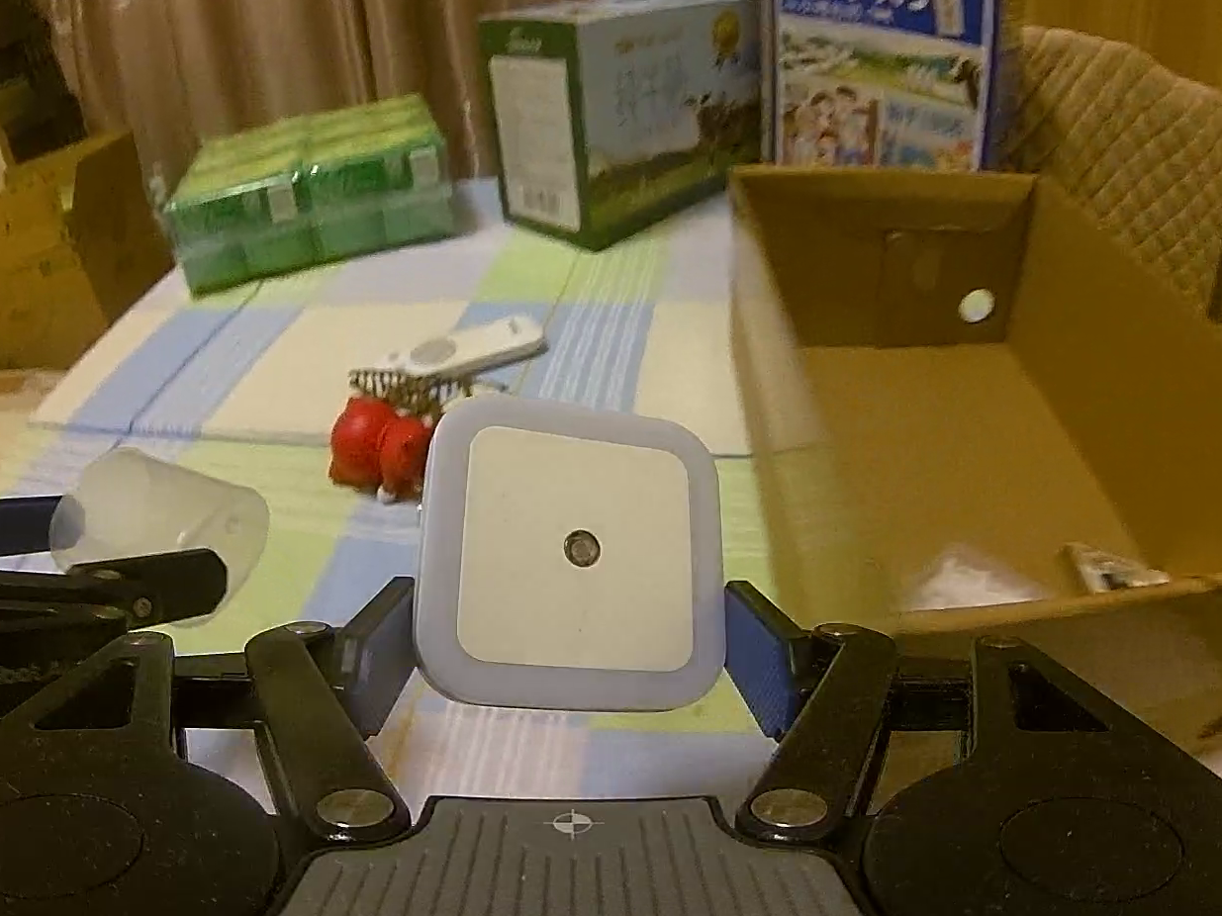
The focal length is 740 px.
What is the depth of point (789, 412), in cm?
26.4
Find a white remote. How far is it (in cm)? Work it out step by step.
Position in the image: (465, 351)
Edges: (396, 370), (542, 331)
Apparent size = √((542 − 396)² + (370 − 331)²) = 151 px
Physical size ≈ 10.3 cm
Distance = focal length × physical size ÷ apparent size = 740 × 10.3 ÷ 151 = 50.5 cm
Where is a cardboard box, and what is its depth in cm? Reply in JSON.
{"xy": [1092, 413], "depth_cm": 35.6}
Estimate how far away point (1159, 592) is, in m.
0.14
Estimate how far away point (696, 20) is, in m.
0.59
